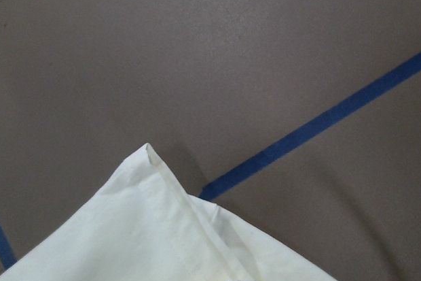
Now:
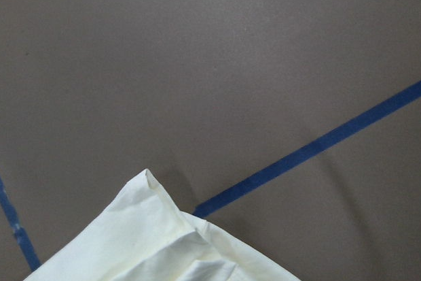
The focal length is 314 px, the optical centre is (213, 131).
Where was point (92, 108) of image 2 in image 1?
[81, 81]
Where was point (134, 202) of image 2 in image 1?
[131, 182]
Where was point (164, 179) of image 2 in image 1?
[166, 157]
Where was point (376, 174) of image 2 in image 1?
[404, 141]
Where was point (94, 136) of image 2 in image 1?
[84, 112]
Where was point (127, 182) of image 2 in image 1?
[125, 159]
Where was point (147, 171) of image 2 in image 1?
[147, 145]
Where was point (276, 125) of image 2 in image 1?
[290, 92]
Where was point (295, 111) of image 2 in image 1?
[311, 76]
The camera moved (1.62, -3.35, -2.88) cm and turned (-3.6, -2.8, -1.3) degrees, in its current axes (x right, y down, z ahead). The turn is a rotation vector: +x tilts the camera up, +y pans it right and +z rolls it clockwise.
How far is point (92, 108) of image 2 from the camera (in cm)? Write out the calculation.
Same point in image 1: (81, 81)
Lens distortion: small
Corrected for the turn = (81, 81) rotated by (3.6, 2.8, 1.3) degrees = (99, 59)
Shift in y = 59 - 108 = -49 px
Pixels from centre = 59 - 131 = -72 px
Depth = (focal length * move down - pixels from centre * move ahead) / shift = (314 * (-3.35) - (-72) * (-2.88)) / (-49) = (-1051.9 - 207.36) / (-49) = -1259.26 / (-49) = 25.7 cm
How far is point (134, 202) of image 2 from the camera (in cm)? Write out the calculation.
Same point in image 1: (131, 182)
Lens distortion: small
Corrected for the turn = (131, 182) rotated by (3.6, 2.8, 1.3) degrees = (147, 160)
Shift in y = 160 - 202 = -42 px
Pixels from centre = 160 - 131 = 29 px
Depth = (focal length * move down - pixels from centre * move ahead) / shift = (314 * (-3.35) - 29 * (-2.88)) / (-42) = (-1051.9 - (-83.52)) / (-42) = -968.38 / (-42) = 23.1 cm
